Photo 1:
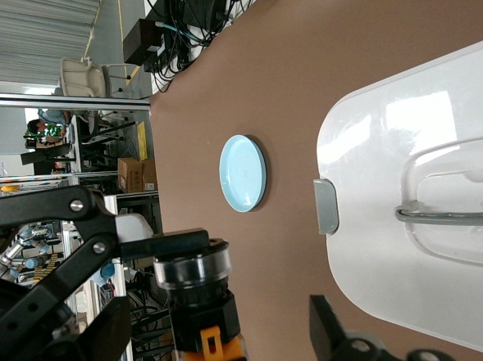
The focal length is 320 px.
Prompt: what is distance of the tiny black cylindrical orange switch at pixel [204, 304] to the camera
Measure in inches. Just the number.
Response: 5.2

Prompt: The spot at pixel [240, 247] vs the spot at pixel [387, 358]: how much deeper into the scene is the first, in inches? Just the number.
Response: 28.6

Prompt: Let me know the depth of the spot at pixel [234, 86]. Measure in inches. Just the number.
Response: 31.1

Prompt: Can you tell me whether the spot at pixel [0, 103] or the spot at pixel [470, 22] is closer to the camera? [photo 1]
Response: spot at pixel [470, 22]

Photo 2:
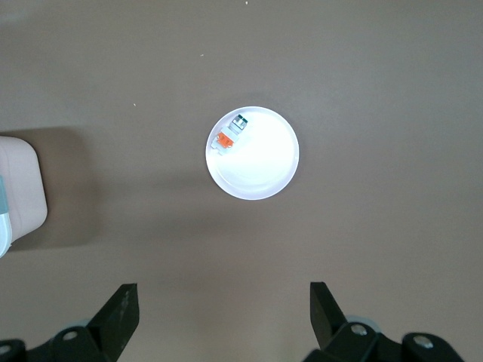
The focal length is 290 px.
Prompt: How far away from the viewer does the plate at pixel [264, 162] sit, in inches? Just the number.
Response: 23.4

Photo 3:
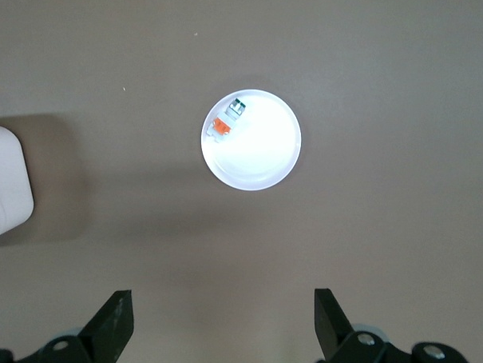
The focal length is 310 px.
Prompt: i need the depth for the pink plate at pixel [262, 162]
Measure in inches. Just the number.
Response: 23.3

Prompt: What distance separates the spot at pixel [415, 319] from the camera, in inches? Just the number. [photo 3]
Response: 25.0

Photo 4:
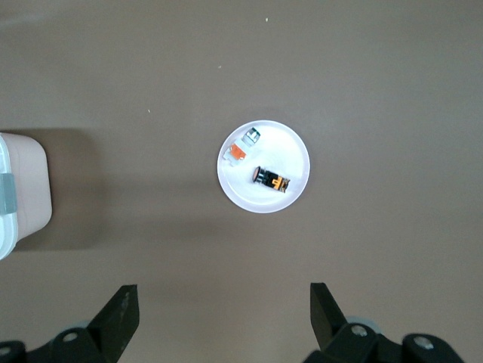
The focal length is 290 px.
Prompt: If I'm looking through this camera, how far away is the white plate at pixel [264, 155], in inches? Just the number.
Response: 23.5

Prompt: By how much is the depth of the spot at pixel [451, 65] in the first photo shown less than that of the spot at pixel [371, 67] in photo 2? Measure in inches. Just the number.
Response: 12.2

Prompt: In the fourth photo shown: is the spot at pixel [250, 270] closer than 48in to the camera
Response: yes

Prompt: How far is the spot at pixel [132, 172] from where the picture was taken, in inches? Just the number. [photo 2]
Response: 23.9

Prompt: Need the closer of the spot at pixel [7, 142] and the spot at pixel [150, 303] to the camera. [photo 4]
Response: spot at pixel [7, 142]

